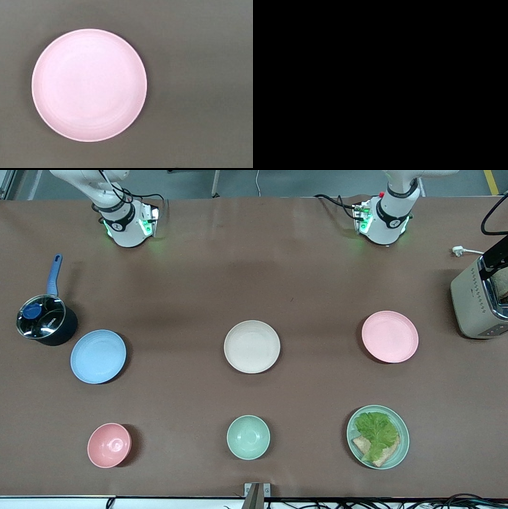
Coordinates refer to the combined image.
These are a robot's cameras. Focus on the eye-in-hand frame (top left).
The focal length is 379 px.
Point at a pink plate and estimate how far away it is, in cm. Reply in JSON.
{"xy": [88, 85], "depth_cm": 66.9}
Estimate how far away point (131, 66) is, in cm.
66.1
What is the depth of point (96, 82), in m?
0.669
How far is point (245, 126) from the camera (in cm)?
68.1
